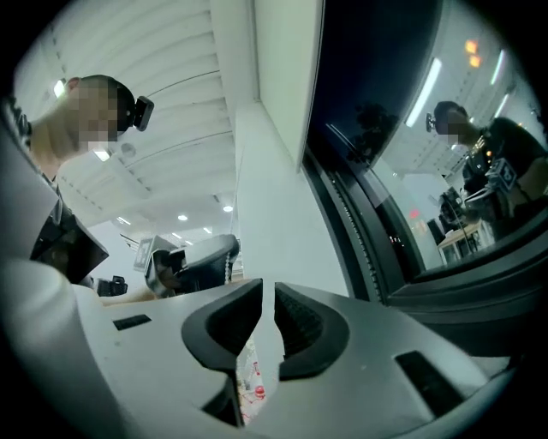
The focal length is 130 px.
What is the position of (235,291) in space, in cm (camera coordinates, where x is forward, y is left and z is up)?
(7.6, 2.4, -4.8)

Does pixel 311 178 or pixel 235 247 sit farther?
pixel 311 178

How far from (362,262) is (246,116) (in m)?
0.991

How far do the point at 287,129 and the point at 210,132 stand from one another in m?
1.350

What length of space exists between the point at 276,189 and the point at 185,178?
197.9 centimetres

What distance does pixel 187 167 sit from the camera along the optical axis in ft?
5.295

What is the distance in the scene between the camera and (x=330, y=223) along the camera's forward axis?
1.121 ft

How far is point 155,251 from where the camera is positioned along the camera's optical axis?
0.511 ft

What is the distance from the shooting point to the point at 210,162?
5.401ft

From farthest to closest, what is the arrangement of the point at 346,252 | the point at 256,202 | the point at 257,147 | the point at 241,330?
the point at 257,147 > the point at 256,202 > the point at 346,252 > the point at 241,330

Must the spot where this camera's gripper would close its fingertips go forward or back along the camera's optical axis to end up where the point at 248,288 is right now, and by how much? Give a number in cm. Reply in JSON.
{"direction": "back", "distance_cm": 2.4}

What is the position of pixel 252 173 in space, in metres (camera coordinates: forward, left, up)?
(0.460, 0.072, 0.162)

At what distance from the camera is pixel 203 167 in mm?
1688

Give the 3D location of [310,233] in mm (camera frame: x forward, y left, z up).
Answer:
(352, -108, -45)

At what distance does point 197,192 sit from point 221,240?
1987mm

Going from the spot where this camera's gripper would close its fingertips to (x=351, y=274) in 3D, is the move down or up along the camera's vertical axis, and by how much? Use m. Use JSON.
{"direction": "down", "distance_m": 0.090}

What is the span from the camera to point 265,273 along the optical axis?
305 millimetres

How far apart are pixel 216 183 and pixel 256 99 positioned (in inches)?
51.44

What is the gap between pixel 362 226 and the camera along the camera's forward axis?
28.7 cm

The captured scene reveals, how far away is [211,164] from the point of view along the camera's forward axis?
1.676 m

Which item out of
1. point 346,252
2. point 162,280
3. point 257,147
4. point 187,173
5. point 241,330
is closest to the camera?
point 241,330

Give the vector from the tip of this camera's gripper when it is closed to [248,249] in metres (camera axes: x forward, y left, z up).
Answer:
(0.227, 0.054, -0.030)

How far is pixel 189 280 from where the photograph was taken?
0.173m

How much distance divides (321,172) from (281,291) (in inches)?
15.36

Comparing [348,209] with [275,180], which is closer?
[348,209]

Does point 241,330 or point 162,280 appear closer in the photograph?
point 241,330

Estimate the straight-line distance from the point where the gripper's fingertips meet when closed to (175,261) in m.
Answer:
0.160
